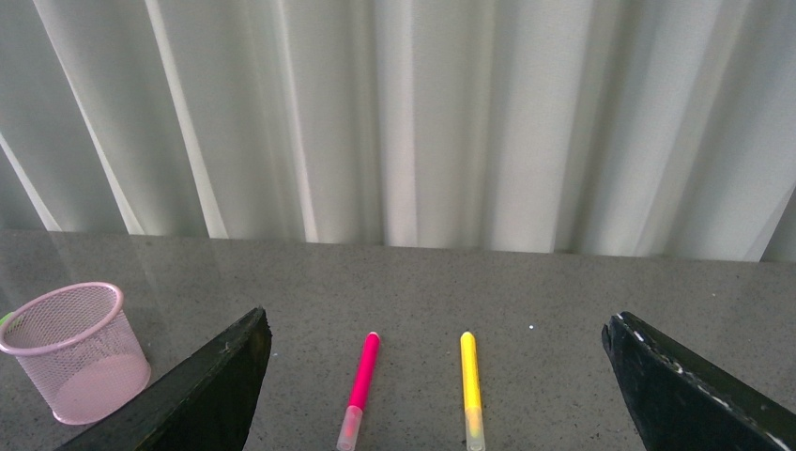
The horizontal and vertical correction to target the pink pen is 2.1 in to the left and 10.4 in down.
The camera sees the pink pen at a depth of 14.8 in.
